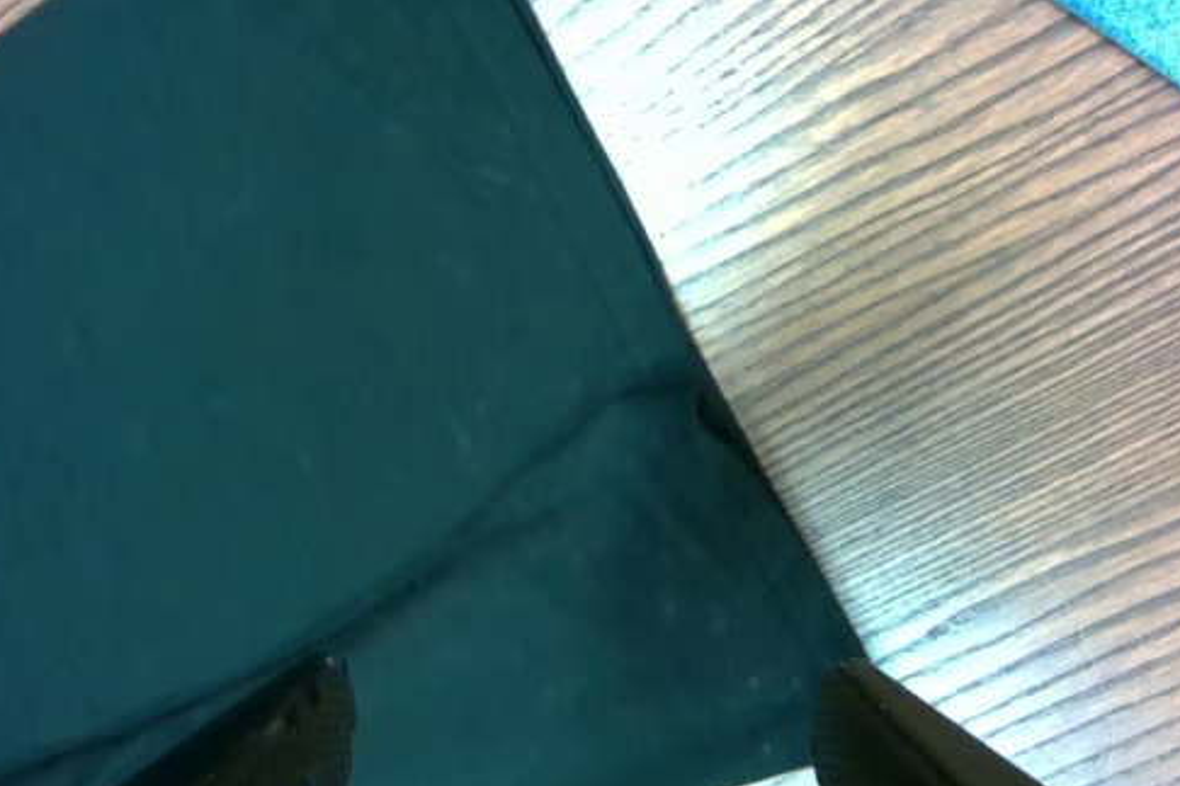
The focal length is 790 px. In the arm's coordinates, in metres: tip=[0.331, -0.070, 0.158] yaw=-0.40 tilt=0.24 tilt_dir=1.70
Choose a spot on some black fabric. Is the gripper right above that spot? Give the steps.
Black fabric: at (265, 401)
Spot straight below the gripper: (646, 408)
Error right in the picture ≈ -0.134 m
Error up in the picture ≈ -0.002 m
Picture right, in the arm's axes = (cos(yaw), sin(yaw)) = (cos(-0.40), sin(-0.40)) = (0.921, -0.389)
Picture up, in the arm's axes = (-sin(yaw), cos(yaw)) = (0.389, 0.921)
Move = error right × picture right + error up × picture up = -0.134 × (0.921, -0.389) + (-0.002) × (0.389, 0.921) = (-0.124, 0.050) m
Target = tip + move = (0.331, -0.070) + (-0.124, 0.050) = (0.207, -0.020) m
Length of the move = √((-0.124)² + 0.050²) = 0.134 m
Lined up (within 0.02 m)? 0.134 ≥ 0.02, so no
